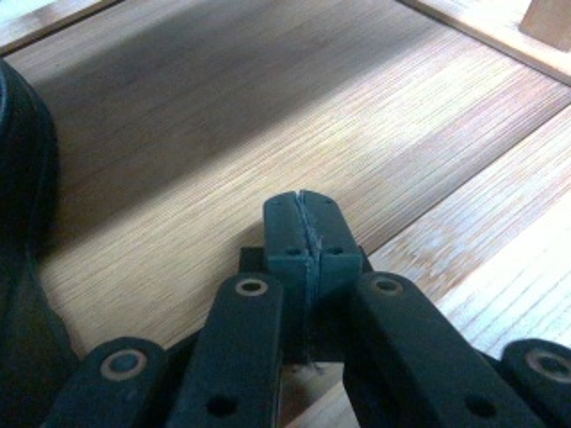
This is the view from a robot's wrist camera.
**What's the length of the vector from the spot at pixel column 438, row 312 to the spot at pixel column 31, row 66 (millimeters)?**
200 millimeters

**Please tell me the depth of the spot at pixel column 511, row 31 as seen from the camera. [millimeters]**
151 millimeters

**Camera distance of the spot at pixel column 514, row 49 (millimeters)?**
147 millimeters

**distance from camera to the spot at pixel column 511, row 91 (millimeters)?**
140 millimeters

